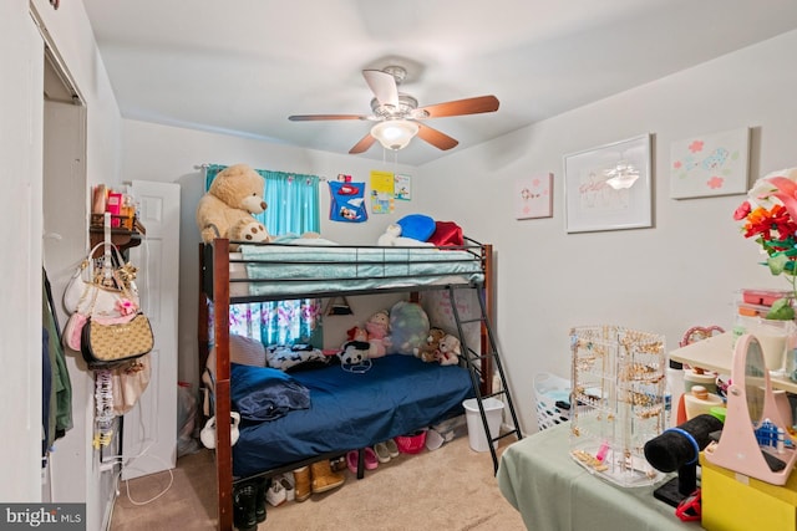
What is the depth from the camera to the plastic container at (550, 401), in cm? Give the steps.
Edges: (547, 373), (552, 426)
Real size parallel to the image plane ≈ 36.0 cm
Size in pixels = √((552 − 547)² + (426 − 373)²) = 53 px
Focal length ≈ 360 px
Depth = focal length × real size ÷ size in pixels = 360 × 36.0 ÷ 53 = 244.5 cm
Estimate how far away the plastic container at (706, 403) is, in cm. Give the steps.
Edges: (684, 404), (724, 404)
Real size parallel to the image plane ≈ 11.3 cm
Size in pixels = 724 − 684 = 40 px
Depth = focal length × real size ÷ size in pixels = 360 × 11.3 ÷ 40 = 101.7 cm
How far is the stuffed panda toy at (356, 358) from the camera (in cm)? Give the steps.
Edges: (337, 358), (371, 358)
Real size parallel to the image plane ≈ 30.1 cm
Size in pixels = 371 − 337 = 34 px
Depth = focal length × real size ÷ size in pixels = 360 × 30.1 ÷ 34 = 318.7 cm
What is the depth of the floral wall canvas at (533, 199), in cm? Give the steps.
Edges: (534, 175), (534, 219)
Real size parallel to the image plane ≈ 33.0 cm
Size in pixels = 219 − 175 = 44 px
Depth = focal length × real size ÷ size in pixels = 360 × 33.0 ÷ 44 = 270.0 cm
